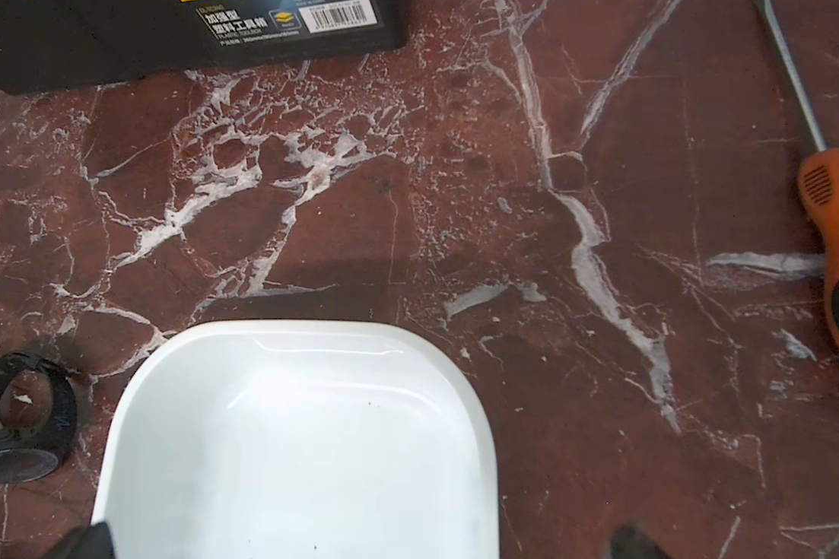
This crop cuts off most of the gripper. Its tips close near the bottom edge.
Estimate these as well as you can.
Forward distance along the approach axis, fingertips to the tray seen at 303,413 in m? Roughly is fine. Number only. 0.14
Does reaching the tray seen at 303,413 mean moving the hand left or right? left
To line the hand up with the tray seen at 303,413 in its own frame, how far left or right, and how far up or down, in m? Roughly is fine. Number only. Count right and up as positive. (-0.03, -0.10)
